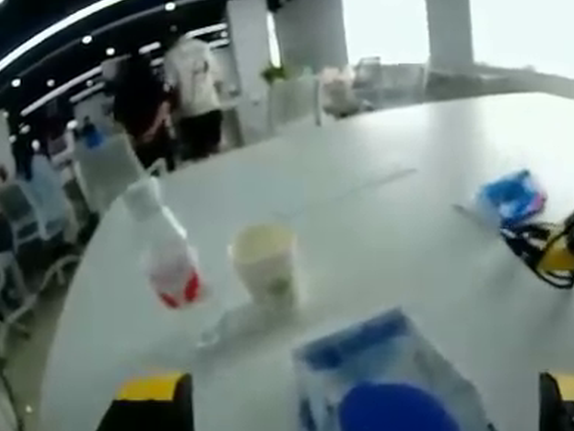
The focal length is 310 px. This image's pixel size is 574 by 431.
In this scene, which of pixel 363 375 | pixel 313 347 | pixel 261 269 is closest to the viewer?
pixel 363 375

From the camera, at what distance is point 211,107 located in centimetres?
250.7

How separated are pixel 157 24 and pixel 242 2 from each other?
4.960 ft

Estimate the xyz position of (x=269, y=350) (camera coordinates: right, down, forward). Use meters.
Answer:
(-0.021, 0.126, 0.279)

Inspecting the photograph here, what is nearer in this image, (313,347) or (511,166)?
(313,347)

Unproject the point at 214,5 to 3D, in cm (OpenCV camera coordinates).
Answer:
(-150.9, -366.4, 454.1)

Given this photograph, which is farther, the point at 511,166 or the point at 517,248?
the point at 511,166

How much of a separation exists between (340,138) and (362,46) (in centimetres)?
345.1

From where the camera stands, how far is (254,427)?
0.209 m

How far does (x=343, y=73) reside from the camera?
3163 millimetres

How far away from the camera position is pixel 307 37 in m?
4.790

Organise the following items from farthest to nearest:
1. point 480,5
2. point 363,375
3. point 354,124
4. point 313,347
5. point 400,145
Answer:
point 480,5
point 354,124
point 400,145
point 313,347
point 363,375

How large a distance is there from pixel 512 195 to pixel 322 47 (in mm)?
4871

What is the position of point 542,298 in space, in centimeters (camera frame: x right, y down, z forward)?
(25.1, 8.1, 22.7)

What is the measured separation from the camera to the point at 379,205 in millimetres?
472

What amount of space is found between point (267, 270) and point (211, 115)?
8.273 feet

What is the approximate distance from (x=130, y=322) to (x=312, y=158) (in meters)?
0.553

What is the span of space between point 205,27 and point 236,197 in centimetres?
575.0

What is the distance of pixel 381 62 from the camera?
2.544 metres

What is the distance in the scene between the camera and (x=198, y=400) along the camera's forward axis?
0.795ft

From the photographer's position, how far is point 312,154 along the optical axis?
0.799 metres

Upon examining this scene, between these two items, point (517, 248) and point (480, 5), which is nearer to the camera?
point (517, 248)

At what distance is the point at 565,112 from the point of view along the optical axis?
0.900 metres
